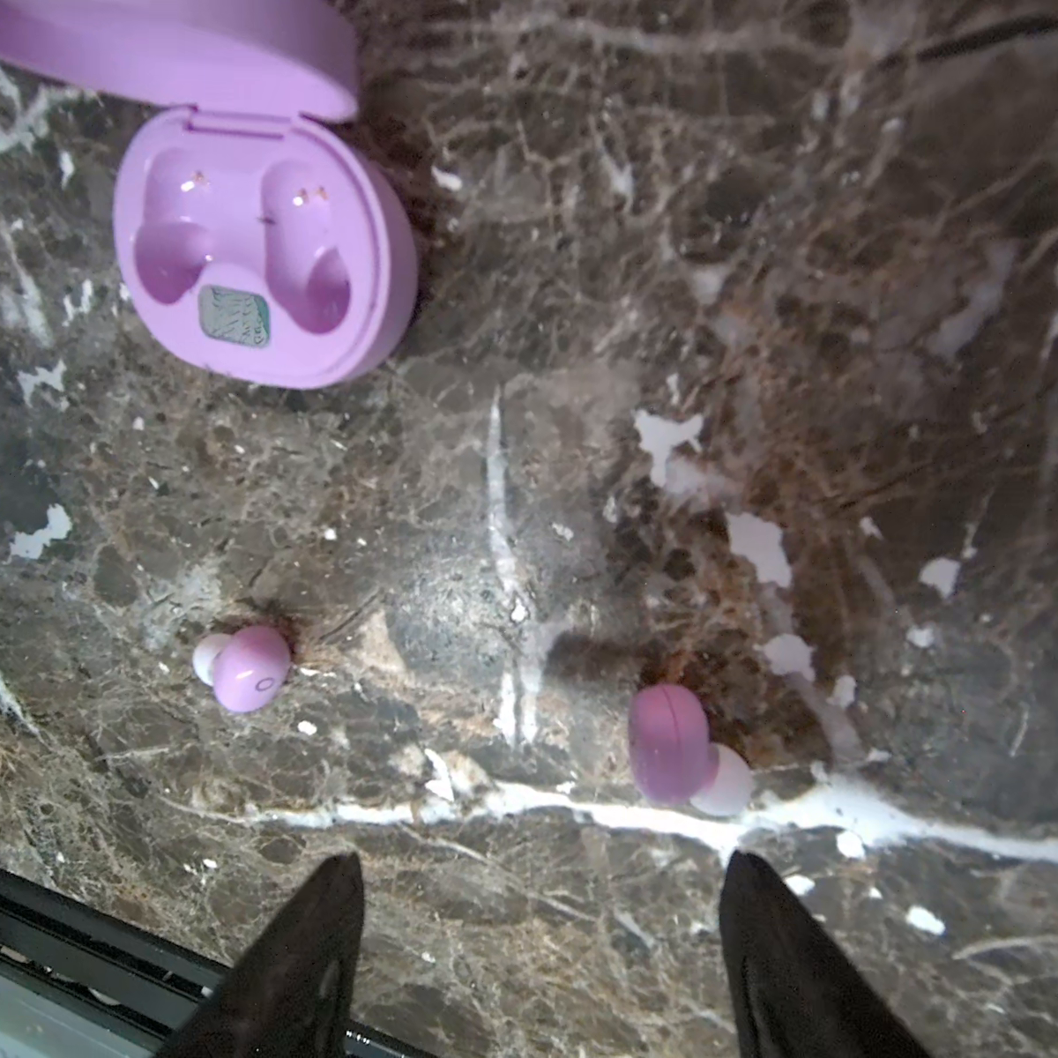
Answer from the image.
The breadth of the lilac earbud near (241, 663) is about 2.2 cm.
Between the lilac earbud near (241, 663) and the lilac charging case near (264, 244), the nearer to the camera turns out to be the lilac charging case.
